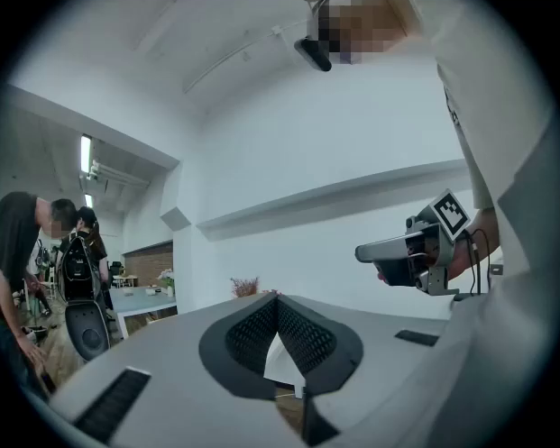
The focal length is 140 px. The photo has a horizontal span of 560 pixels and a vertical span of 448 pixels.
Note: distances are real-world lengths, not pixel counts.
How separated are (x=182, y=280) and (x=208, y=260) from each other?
326 millimetres

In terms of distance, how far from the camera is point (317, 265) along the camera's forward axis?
0.794 m

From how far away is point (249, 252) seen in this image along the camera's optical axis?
100.2cm

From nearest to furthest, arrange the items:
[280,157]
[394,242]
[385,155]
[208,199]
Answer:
[394,242]
[385,155]
[280,157]
[208,199]

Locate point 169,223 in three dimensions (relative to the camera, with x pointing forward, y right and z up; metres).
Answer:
(1.138, -1.097, 0.010)

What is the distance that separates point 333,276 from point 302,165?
68.1cm

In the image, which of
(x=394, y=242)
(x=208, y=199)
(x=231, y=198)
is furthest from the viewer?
(x=208, y=199)

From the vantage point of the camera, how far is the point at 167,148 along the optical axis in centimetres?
96.9

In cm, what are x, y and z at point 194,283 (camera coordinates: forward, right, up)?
(96.4, -70.9, -49.5)

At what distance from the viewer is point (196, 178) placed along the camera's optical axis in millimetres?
1168

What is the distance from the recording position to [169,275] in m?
1.205

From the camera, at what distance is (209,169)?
1.130 meters

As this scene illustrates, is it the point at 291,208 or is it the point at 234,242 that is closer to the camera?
the point at 291,208

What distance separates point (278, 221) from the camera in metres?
0.946

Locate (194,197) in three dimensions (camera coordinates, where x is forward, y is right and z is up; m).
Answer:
(1.127, -0.793, 0.244)

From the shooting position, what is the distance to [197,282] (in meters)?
0.987

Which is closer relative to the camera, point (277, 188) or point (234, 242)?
point (277, 188)

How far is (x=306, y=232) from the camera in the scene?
2.810ft

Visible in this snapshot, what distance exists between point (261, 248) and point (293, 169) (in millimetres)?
583

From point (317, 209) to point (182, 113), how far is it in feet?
5.990

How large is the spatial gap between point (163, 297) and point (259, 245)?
4.387 ft

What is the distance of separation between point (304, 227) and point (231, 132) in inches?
44.00
